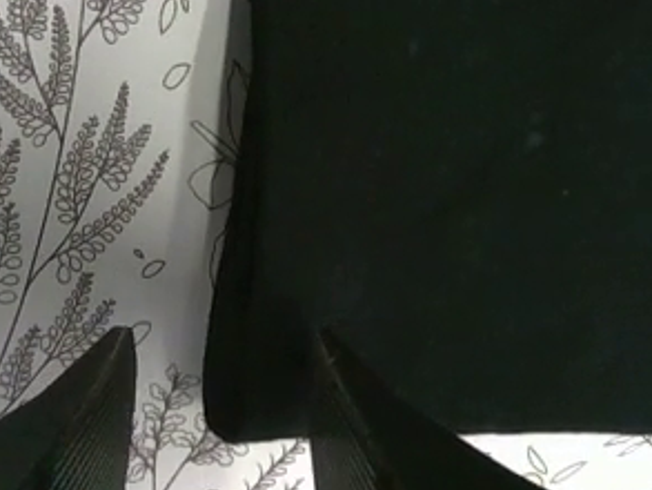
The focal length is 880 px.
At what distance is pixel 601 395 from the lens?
19.8 centimetres

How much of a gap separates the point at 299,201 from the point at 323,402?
4.8 cm

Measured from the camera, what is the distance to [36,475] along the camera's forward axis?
0.271 feet

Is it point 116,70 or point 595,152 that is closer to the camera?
point 116,70

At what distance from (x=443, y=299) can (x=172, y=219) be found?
2.24 inches

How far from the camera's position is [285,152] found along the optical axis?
15.5 centimetres

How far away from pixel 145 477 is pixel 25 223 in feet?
0.185

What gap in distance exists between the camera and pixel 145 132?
0.484 feet

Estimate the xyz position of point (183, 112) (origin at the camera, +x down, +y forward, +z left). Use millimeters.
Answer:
(-23, 149, 25)

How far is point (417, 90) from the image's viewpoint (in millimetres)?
161

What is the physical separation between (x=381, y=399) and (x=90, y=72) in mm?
73

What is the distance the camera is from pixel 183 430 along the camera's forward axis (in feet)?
0.550

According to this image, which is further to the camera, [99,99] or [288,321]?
[288,321]

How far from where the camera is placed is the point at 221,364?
0.165m

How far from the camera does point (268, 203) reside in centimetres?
15.6

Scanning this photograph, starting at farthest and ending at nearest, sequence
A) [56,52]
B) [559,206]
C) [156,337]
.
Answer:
[559,206]
[156,337]
[56,52]

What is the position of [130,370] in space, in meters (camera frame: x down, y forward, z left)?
(0.020, 0.138, 0.032)

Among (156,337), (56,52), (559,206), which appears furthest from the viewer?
(559,206)

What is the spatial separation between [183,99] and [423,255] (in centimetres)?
5.6

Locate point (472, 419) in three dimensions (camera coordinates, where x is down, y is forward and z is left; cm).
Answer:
(3.6, 18.6, -3.0)

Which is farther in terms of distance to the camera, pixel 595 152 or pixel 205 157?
pixel 595 152

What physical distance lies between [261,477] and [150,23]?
92 mm

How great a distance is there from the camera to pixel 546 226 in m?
0.181
